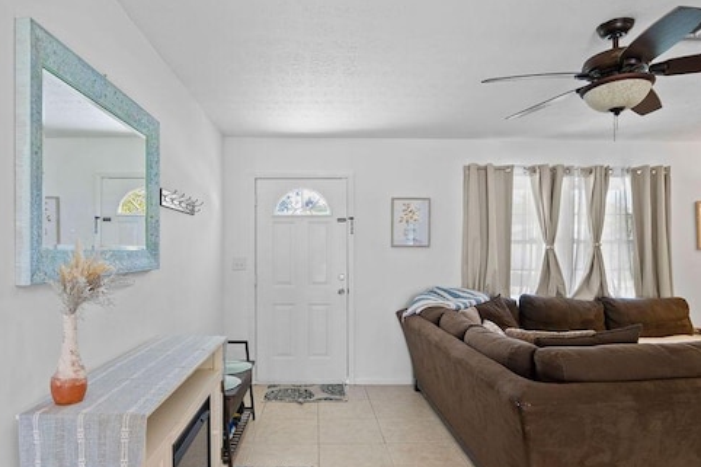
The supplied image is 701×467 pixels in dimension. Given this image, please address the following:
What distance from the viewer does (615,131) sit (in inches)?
166

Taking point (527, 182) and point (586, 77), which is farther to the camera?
point (527, 182)

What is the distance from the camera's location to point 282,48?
2.52 metres

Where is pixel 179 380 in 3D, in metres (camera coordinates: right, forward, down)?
(-0.67, 1.65, 0.57)

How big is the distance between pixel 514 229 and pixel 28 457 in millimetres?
4402

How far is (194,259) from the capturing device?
10.8 feet

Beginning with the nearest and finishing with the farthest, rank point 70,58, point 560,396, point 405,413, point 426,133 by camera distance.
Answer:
point 70,58 < point 560,396 < point 405,413 < point 426,133

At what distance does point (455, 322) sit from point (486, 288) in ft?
5.04

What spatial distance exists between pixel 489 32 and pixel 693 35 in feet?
3.39

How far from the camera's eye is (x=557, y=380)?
193 cm

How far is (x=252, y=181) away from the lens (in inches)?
176

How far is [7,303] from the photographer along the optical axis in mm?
1203

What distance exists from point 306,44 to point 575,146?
3.46 m

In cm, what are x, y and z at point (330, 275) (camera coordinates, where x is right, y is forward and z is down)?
(-21, 450, 44)

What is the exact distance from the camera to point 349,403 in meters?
3.86

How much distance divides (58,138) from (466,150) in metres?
3.94

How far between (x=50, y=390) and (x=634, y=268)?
200 inches

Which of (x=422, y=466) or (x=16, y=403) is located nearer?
(x=16, y=403)

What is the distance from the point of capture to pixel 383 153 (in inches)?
181

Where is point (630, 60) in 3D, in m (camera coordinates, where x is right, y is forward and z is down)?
(1.30, 2.20, -0.80)

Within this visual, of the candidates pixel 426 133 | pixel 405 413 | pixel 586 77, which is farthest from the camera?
pixel 426 133

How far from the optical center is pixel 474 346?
254 cm

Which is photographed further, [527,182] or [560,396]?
[527,182]
